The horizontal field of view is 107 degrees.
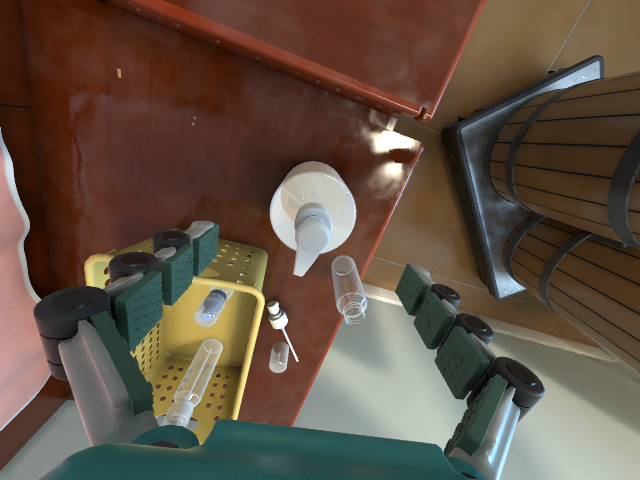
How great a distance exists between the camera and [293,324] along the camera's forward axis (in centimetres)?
39.9

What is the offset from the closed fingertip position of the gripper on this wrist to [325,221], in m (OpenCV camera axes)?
(0.009, -0.028, 0.046)

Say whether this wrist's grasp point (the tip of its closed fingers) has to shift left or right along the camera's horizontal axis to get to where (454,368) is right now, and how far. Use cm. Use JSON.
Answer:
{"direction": "right", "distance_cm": 5.9}

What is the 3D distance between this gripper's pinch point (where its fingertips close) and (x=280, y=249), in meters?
0.201

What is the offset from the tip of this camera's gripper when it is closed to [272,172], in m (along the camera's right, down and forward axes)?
(-0.056, -0.097, 0.150)

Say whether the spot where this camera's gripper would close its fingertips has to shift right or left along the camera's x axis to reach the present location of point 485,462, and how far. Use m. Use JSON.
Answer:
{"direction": "right", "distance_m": 0.046}

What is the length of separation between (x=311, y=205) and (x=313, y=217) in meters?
0.013

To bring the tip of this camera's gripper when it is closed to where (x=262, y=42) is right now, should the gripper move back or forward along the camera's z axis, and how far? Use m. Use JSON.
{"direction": "forward", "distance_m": 0.058}

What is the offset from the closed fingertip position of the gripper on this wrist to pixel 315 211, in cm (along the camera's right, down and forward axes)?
(0.1, -3.5, 4.3)

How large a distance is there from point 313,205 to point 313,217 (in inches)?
0.50

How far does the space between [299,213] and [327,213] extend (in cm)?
2.3

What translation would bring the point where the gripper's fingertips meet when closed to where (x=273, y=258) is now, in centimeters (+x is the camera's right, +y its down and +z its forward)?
(-6.4, 1.5, 19.9)

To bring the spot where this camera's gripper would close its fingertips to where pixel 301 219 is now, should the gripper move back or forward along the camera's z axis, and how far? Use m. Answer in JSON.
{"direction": "forward", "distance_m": 0.045}

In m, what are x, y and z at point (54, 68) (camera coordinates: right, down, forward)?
(-0.281, -0.182, 0.252)

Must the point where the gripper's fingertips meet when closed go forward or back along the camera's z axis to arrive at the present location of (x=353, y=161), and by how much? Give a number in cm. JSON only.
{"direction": "forward", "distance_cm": 14.7}

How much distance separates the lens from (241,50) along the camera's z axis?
0.736 ft

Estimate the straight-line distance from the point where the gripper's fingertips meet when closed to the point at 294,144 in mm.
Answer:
190

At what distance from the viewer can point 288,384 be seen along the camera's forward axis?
45.8cm

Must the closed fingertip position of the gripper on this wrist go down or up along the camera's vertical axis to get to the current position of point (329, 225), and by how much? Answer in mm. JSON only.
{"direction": "up", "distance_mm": 24}

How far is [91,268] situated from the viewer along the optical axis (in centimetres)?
21.9
